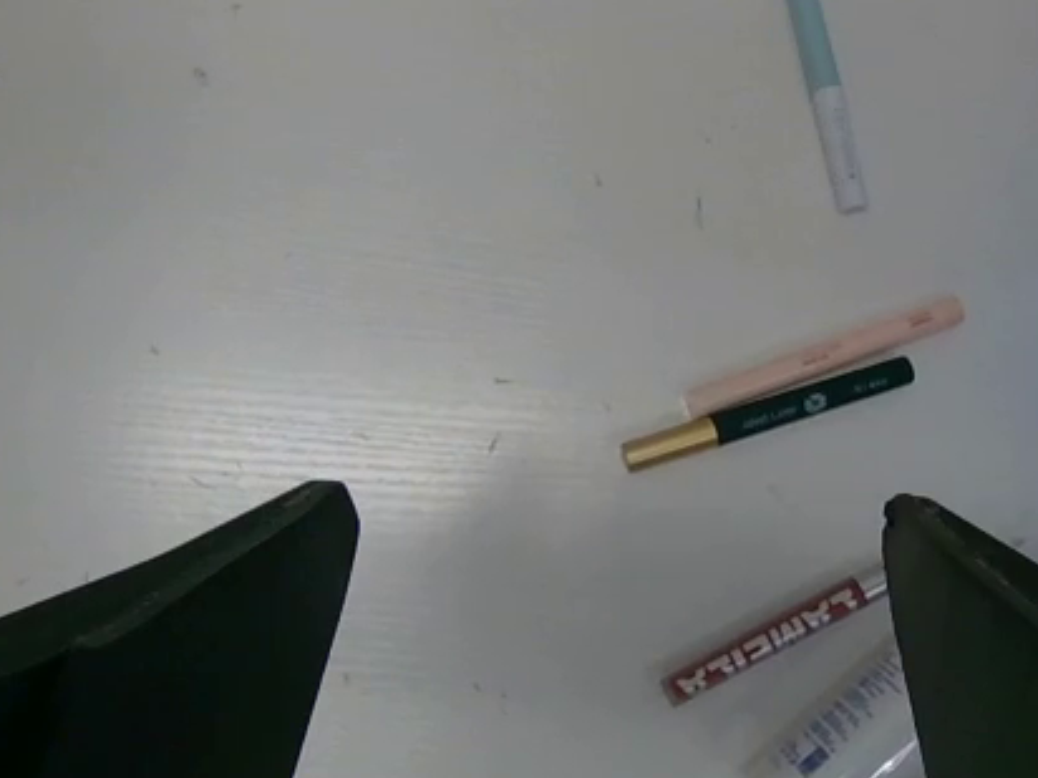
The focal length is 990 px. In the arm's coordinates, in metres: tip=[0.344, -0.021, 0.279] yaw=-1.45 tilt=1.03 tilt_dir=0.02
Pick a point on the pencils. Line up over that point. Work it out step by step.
Pencils: at (792, 399)
Going straight down, the gripper lands at: (538, 524)
Offset right in the image ≈ 0.104 m
Offset up in the image ≈ 0.054 m
Image right, in the arm's axes = (cos(yaw), sin(yaw)) = (cos(-1.45), sin(-1.45)) = (0.121, -0.993)
Image up, in the arm's axes = (-sin(yaw), cos(yaw)) = (0.993, 0.121)
Move = offset right × image right + offset up × image up = 0.104 × (0.121, -0.993) + 0.054 × (0.993, 0.121) = (0.066, -0.097) m
Target = tip + move = (0.344, -0.021) + (0.066, -0.097) = (0.410, -0.118) m
Length of the move = √(0.066² + (-0.097)²) = 0.117 m
Lined up before the move (within 0.02 m)? 0.117 ≥ 0.02, so no
